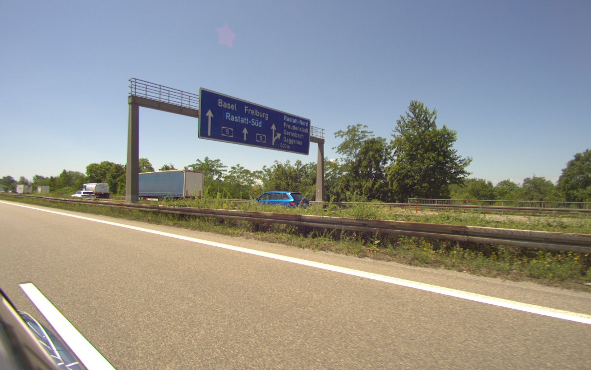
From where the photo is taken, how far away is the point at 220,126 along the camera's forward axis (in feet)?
75.3

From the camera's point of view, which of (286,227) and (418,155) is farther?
(418,155)

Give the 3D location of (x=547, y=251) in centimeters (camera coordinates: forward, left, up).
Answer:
(534, -446, -114)

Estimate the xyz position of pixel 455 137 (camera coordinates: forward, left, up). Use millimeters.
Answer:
(27379, -14698, 4001)

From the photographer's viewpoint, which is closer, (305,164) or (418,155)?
(418,155)

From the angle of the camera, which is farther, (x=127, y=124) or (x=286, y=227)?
(x=127, y=124)

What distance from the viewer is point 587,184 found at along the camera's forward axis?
62.1 m

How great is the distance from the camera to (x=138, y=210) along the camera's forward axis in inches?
612

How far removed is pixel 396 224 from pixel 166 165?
62444 millimetres

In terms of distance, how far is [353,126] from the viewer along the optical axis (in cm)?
3483

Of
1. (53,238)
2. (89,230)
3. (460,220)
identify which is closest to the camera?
(460,220)

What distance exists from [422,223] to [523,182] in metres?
91.4

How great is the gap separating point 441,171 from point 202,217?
2244 centimetres

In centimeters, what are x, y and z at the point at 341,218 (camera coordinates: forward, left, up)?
(759, -125, -83)

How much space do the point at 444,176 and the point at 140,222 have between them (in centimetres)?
2406

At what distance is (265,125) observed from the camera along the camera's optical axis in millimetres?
26422

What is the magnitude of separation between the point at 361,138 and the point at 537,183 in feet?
210

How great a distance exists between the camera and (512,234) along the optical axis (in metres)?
5.47

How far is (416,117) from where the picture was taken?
95.2 ft

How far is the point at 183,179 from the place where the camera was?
3548 cm

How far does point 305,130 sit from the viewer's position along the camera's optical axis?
3039 cm

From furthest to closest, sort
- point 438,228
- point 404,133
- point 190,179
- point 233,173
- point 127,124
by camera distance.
1. point 233,173
2. point 190,179
3. point 404,133
4. point 127,124
5. point 438,228

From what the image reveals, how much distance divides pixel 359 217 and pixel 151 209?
33.4ft
